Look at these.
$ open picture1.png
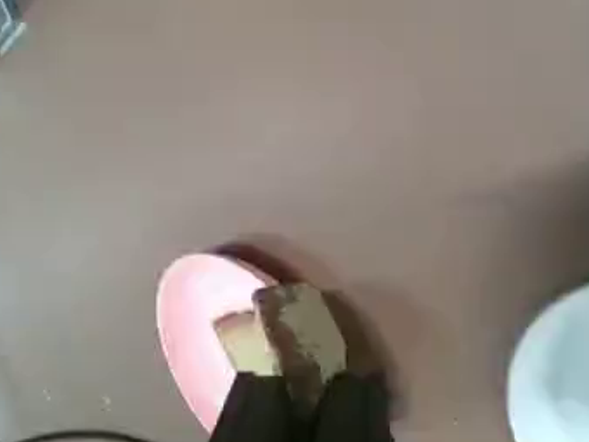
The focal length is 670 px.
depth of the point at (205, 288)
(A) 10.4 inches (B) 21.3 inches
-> (B) 21.3 inches
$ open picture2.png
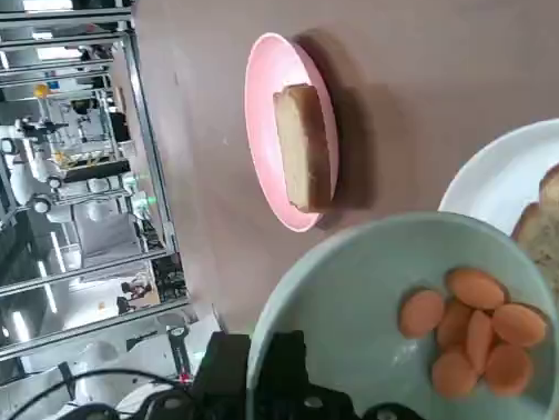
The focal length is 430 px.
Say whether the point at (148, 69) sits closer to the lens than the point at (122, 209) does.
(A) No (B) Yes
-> (B) Yes
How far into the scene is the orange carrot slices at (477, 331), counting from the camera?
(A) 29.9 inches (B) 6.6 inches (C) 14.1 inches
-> (B) 6.6 inches
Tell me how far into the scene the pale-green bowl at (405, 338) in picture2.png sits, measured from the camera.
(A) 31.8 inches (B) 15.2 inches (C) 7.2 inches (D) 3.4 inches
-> (C) 7.2 inches
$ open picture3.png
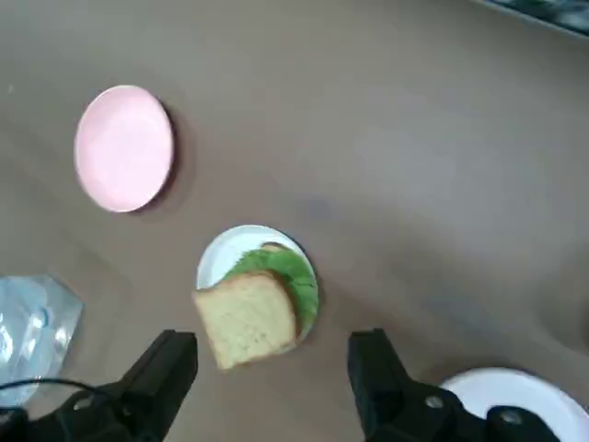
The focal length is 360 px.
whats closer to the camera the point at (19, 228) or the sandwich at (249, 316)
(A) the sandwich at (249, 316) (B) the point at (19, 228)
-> (A) the sandwich at (249, 316)
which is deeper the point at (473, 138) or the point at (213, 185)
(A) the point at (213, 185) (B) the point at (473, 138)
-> (A) the point at (213, 185)
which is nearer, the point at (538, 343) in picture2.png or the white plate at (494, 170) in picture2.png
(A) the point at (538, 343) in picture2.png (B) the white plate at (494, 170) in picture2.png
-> (A) the point at (538, 343) in picture2.png
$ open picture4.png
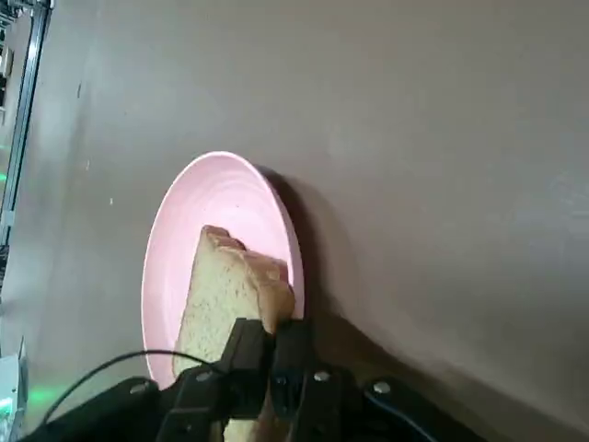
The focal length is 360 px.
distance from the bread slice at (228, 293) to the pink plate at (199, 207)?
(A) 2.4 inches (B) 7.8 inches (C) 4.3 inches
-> (C) 4.3 inches
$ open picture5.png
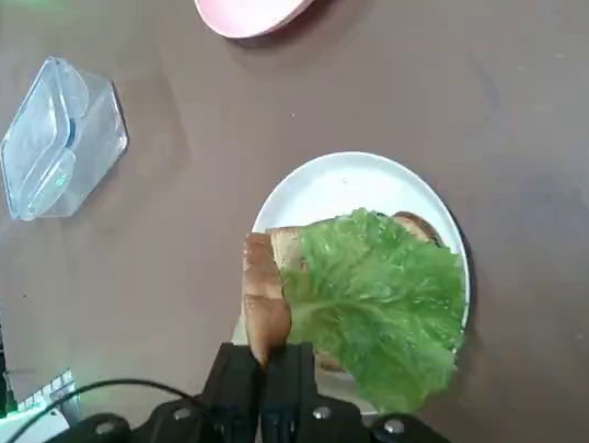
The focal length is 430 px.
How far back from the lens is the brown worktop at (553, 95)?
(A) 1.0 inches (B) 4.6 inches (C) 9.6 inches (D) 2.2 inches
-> (C) 9.6 inches
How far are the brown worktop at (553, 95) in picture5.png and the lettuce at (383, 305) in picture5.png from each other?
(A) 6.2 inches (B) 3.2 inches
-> (A) 6.2 inches
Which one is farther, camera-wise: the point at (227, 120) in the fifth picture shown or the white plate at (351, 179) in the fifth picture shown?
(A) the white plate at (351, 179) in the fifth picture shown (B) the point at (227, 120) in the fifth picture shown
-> (B) the point at (227, 120) in the fifth picture shown
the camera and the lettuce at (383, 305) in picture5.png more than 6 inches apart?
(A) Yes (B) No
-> (A) Yes
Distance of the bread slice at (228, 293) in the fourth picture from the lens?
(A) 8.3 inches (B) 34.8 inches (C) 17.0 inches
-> (A) 8.3 inches
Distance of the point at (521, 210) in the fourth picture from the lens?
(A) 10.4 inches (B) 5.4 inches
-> (B) 5.4 inches
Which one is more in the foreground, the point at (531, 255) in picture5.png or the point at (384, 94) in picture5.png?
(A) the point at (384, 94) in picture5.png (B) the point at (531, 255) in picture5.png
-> (B) the point at (531, 255) in picture5.png
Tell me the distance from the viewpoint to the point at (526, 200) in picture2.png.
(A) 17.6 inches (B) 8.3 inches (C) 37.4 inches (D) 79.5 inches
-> (B) 8.3 inches
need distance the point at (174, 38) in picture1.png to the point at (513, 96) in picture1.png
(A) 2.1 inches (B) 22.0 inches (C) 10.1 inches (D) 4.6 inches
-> (C) 10.1 inches
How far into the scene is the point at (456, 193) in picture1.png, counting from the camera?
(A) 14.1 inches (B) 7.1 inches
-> (A) 14.1 inches
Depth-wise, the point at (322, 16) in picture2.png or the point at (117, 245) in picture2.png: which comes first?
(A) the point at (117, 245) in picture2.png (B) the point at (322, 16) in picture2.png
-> (B) the point at (322, 16) in picture2.png
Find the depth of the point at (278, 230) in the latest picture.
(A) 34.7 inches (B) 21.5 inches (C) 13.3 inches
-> (C) 13.3 inches
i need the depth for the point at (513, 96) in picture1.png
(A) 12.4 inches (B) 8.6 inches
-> (A) 12.4 inches
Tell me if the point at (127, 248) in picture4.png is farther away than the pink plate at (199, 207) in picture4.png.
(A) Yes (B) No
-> (A) Yes
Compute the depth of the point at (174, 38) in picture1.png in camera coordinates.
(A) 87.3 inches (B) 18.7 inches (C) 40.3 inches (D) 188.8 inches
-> (B) 18.7 inches
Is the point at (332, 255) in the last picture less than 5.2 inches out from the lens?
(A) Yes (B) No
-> (B) No
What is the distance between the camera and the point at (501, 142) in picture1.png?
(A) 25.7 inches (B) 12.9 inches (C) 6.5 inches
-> (B) 12.9 inches
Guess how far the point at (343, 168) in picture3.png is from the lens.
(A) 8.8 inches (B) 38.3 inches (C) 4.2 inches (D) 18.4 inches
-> (D) 18.4 inches
